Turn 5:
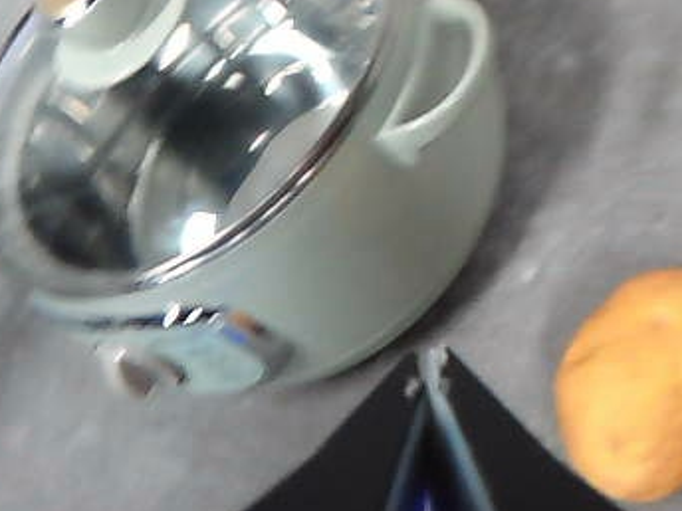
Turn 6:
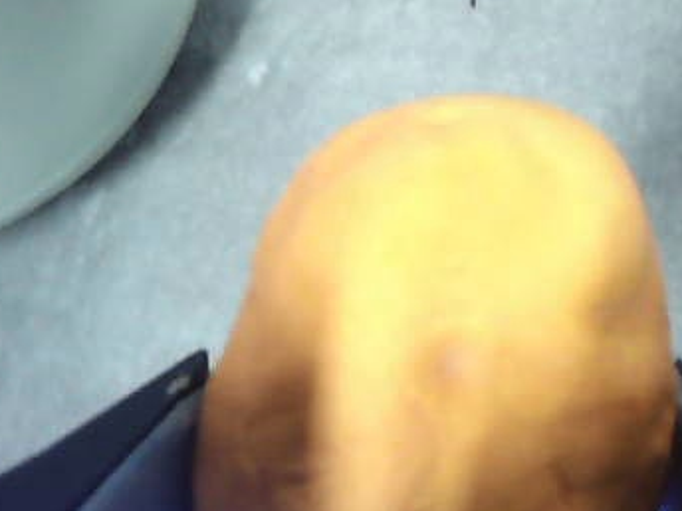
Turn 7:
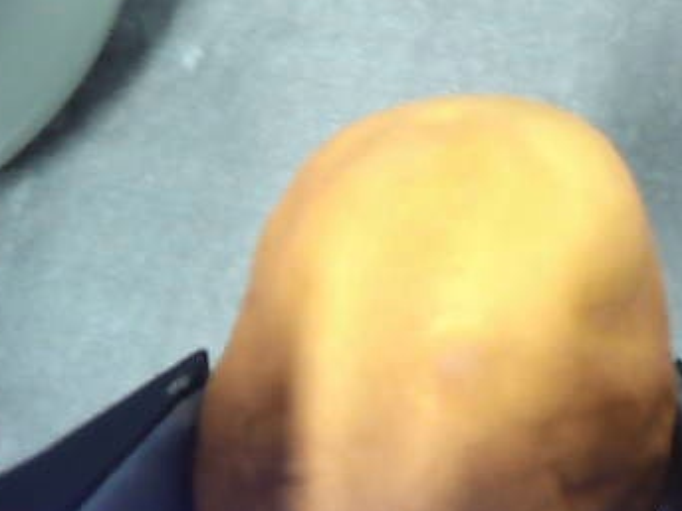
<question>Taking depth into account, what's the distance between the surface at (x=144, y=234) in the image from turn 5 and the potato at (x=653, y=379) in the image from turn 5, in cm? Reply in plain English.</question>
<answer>Estimated: 29.9 centimetres.</answer>
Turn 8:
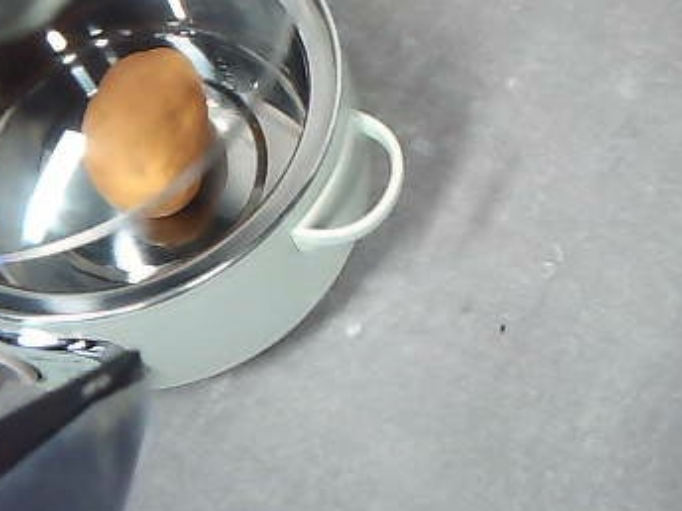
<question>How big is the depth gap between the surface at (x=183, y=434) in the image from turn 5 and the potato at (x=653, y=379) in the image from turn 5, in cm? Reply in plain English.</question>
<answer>The surface at (x=183, y=434) in the image from turn 5 sits 17.7 centimetres further back.</answer>
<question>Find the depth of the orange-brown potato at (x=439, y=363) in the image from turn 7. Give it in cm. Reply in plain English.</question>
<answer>It's 9.2 centimetres away.</answer>
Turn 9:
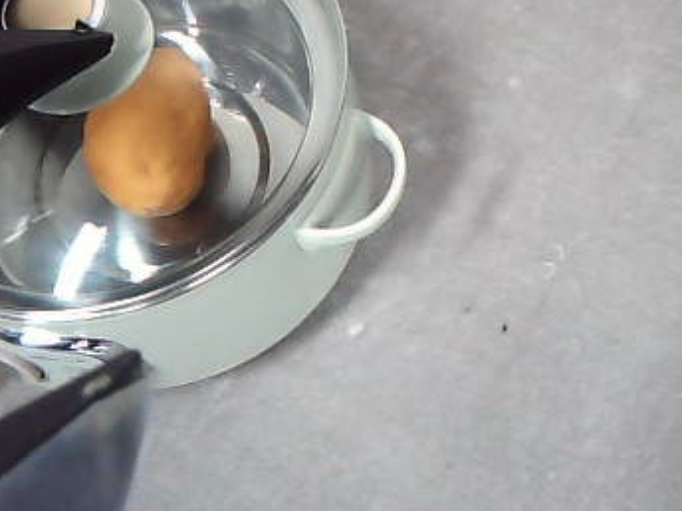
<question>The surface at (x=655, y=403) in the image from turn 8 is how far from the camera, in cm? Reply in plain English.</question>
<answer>I'd estimate 48.9 centimetres.</answer>
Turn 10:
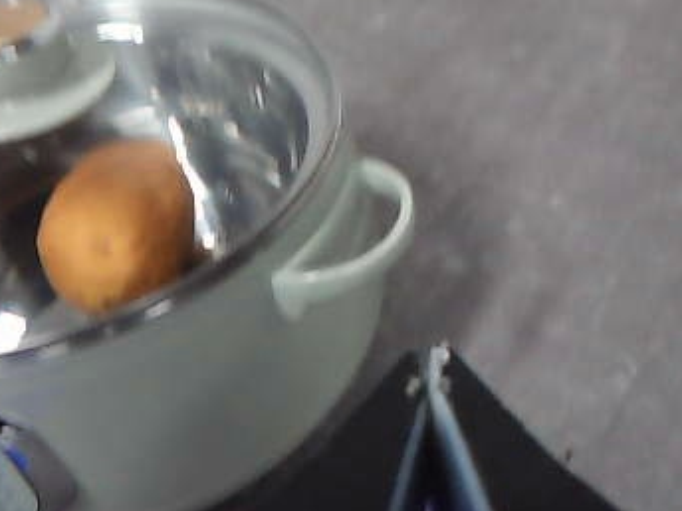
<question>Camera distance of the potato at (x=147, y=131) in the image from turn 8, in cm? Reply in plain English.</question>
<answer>45.8 centimetres.</answer>
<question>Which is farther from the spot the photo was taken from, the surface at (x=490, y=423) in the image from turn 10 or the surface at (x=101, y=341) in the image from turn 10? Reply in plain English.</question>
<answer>the surface at (x=101, y=341) in the image from turn 10</answer>
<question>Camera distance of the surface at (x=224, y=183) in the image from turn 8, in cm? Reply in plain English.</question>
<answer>Approximately 52.2 centimetres.</answer>
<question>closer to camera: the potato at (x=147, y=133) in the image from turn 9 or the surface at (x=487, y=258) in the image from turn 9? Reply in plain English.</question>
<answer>The potato at (x=147, y=133) in the image from turn 9 is closer.</answer>
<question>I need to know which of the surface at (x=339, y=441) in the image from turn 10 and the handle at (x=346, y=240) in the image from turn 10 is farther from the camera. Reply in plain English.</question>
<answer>the handle at (x=346, y=240) in the image from turn 10</answer>
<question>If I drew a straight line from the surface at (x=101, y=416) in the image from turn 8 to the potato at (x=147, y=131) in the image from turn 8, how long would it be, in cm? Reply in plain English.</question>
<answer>Close to 36.0 centimetres.</answer>
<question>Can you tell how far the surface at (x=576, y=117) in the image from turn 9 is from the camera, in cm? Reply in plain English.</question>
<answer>56.2 centimetres from the camera.</answer>
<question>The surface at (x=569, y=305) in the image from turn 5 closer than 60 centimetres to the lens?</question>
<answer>yes</answer>
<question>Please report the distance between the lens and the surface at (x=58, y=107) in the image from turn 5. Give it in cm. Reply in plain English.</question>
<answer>Its depth is about 48.5 centimetres.</answer>
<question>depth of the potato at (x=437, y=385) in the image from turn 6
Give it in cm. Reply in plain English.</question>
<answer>Depth: 9.8 centimetres.</answer>
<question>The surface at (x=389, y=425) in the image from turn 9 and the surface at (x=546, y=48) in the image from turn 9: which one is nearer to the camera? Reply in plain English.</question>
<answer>The surface at (x=389, y=425) in the image from turn 9, it seems.</answer>
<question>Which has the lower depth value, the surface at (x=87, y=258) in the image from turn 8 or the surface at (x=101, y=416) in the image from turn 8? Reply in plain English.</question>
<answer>Should be the surface at (x=101, y=416) in the image from turn 8.</answer>
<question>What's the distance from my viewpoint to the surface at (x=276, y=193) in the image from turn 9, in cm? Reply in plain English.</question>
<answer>Around 41.4 centimetres.</answer>
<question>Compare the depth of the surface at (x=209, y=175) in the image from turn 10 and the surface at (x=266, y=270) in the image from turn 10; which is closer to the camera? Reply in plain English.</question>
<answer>The surface at (x=266, y=270) in the image from turn 10.</answer>
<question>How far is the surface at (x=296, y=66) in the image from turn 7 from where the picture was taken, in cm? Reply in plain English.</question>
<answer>It's roughly 33.7 centimetres from the lens.</answer>
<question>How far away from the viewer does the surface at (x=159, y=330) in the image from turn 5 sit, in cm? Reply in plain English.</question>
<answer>37.9 centimetres or so.</answer>
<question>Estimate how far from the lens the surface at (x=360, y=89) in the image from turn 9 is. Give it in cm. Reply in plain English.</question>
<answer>The depth is 58.7 centimetres.</answer>
